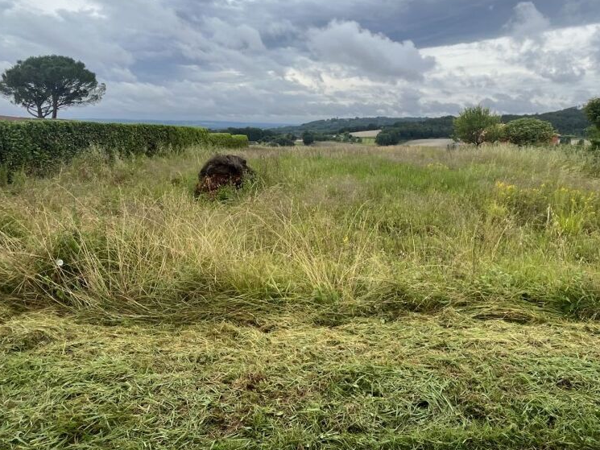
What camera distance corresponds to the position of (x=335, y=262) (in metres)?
3.45

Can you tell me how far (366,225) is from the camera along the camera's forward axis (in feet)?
16.2

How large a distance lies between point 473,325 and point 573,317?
2.73 feet

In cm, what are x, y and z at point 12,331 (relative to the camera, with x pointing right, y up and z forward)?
(-193, -71, 271)

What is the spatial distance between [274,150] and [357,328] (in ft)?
53.7

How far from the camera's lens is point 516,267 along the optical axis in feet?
10.6

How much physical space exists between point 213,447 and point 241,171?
22.4 feet

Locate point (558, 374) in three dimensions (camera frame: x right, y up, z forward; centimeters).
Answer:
(145, -83, 196)

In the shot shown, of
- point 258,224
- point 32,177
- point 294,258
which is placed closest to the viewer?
point 294,258

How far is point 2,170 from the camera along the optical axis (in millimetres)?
8641

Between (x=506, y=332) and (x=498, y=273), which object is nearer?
(x=506, y=332)

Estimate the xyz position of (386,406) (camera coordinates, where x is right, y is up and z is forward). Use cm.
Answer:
(45, -89, 184)

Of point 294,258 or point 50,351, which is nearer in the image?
point 50,351

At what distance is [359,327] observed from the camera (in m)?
2.61

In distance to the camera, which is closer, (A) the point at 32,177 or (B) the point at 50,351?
(B) the point at 50,351

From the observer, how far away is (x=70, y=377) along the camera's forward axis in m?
2.20

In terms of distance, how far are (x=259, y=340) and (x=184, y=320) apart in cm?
74

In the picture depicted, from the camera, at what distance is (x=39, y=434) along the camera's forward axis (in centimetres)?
182

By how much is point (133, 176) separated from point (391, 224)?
6.84m

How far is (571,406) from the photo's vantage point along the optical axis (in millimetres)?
1736

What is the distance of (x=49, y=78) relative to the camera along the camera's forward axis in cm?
4275

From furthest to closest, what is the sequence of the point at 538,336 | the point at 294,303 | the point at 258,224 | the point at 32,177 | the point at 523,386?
the point at 32,177 → the point at 258,224 → the point at 294,303 → the point at 538,336 → the point at 523,386

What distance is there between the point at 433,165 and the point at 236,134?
23666 mm
